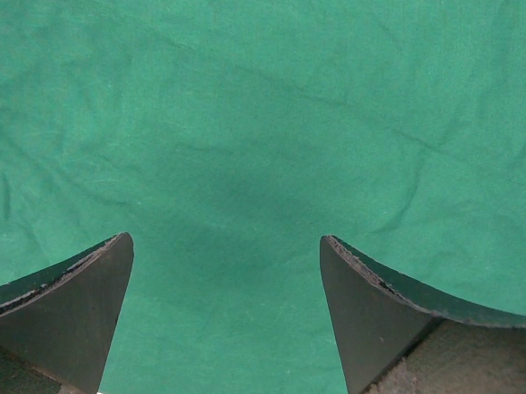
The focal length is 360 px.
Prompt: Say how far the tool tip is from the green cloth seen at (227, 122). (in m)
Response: 0.144 m

